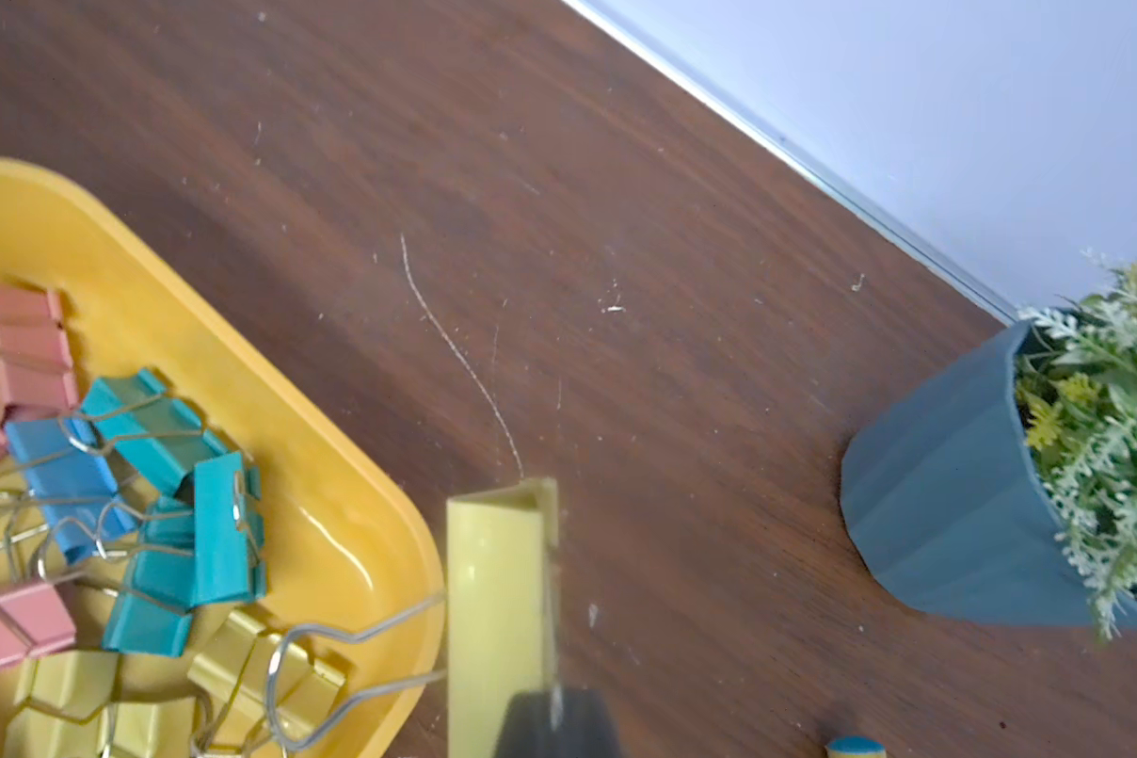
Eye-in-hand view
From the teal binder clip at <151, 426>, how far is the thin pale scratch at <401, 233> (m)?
Best guess: 0.166 meters.

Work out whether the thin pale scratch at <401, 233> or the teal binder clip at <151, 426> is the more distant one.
The thin pale scratch is the farther one.

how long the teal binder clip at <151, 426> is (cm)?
About 5.6 centimeters, I think.

